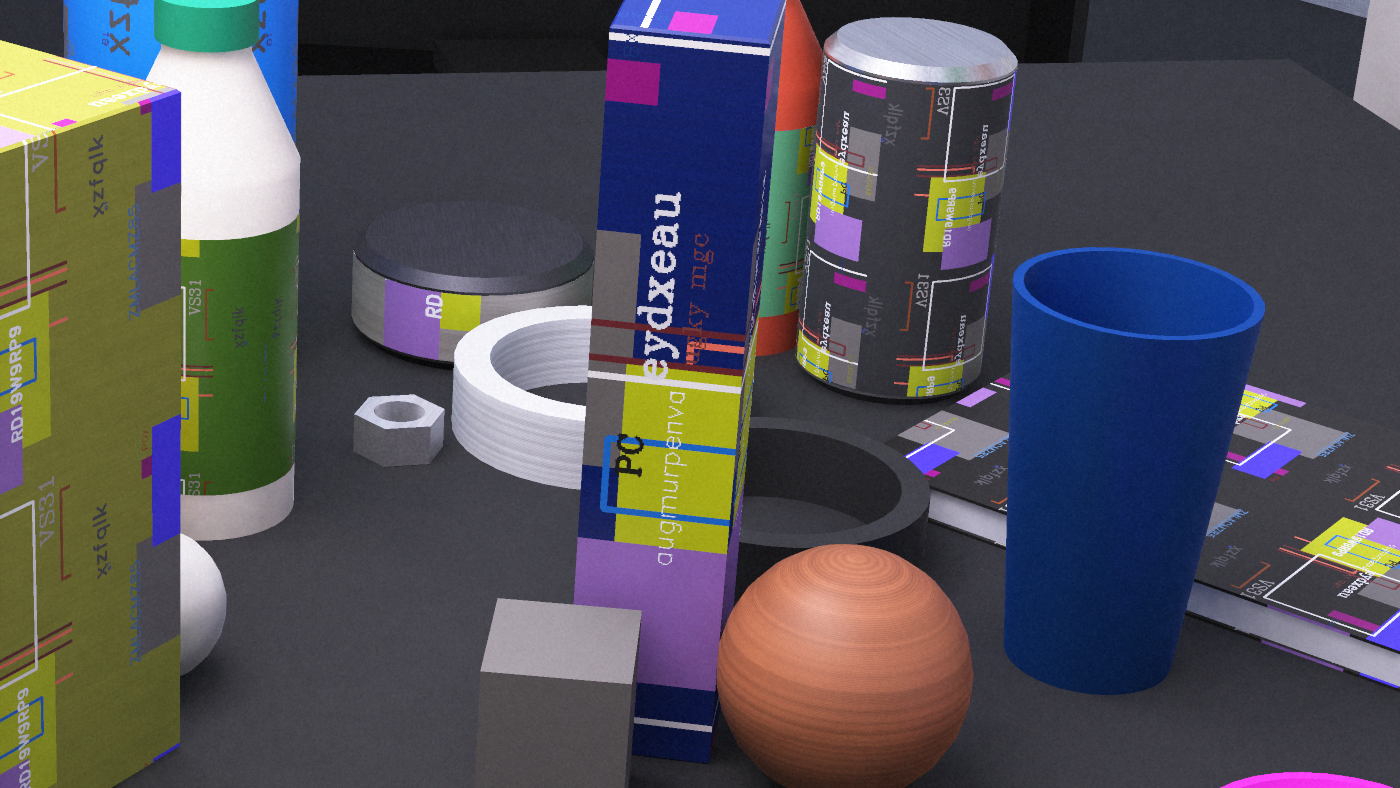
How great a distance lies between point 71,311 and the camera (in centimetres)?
67.5

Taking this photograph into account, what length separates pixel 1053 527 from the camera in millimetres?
804

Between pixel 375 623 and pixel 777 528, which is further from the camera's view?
pixel 777 528

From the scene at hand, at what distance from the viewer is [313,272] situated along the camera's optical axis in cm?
107.9

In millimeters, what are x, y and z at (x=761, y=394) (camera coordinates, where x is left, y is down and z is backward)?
(-21, 0, -1004)

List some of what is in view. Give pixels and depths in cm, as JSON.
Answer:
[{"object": "cup", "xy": [1115, 455], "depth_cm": 78.6}, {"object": "ball", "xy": [844, 670], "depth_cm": 72.1}]

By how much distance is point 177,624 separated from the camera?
744 mm

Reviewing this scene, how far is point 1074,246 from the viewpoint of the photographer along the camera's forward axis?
3.825 feet

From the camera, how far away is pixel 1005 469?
930mm

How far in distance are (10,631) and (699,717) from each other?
0.603 feet

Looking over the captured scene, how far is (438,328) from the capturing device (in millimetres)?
993

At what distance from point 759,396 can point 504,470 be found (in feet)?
0.37

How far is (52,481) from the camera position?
0.69 meters

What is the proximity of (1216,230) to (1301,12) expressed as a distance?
2.81 metres

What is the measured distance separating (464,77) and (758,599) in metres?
0.62

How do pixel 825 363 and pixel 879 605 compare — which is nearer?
pixel 879 605

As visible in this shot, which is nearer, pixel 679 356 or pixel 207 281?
pixel 679 356

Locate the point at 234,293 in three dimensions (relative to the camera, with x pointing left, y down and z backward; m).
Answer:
(0.135, -0.029, -0.841)
